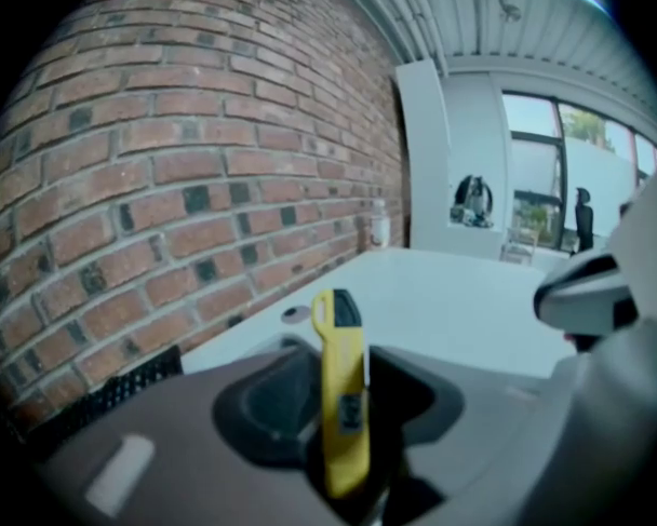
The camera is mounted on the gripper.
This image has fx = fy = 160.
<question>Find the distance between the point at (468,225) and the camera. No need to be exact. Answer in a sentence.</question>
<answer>It's about 86 centimetres away.</answer>
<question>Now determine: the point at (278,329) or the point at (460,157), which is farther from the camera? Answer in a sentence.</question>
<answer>The point at (460,157) is the farther one.</answer>
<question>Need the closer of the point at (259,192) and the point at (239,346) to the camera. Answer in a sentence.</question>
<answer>The closer one is the point at (239,346).</answer>
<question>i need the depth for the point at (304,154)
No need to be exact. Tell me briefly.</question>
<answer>Roughly 36 centimetres from the viewpoint.</answer>
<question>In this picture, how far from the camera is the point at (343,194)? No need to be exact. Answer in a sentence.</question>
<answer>It's roughly 49 centimetres from the lens.</answer>
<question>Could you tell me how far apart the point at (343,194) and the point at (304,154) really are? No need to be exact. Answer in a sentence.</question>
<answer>The distance is about 18 centimetres.</answer>
